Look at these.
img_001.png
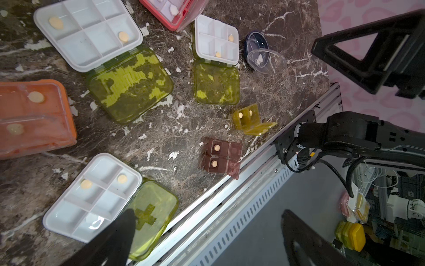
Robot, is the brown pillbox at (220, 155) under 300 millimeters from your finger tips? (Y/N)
Y
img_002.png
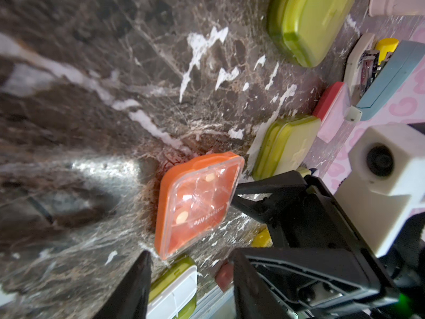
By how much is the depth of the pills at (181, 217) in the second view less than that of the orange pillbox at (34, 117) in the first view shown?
36 millimeters
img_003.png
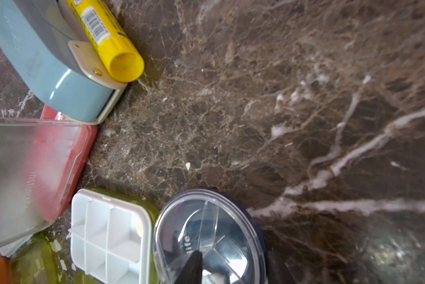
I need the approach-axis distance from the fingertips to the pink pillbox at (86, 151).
85 millimeters
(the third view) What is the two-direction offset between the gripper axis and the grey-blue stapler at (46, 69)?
119 millimeters left and 83 millimeters up
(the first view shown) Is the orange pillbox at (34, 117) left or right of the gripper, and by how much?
180 millimeters left
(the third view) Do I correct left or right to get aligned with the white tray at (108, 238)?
left
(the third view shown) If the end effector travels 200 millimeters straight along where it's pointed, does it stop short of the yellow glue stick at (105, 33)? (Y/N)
N
